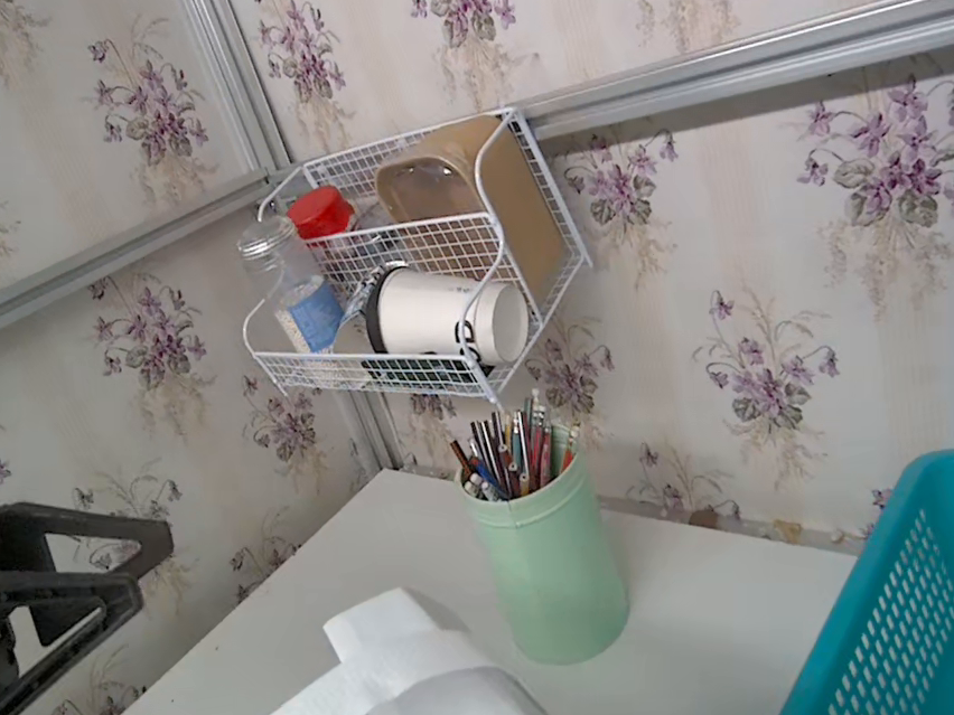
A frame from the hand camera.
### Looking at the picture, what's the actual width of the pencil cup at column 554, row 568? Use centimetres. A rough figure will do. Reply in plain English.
Edge to edge, the pencil cup at column 554, row 568 spans 10 cm.

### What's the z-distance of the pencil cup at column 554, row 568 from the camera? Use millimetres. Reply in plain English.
From the lens, the pencil cup at column 554, row 568 is about 586 mm away.

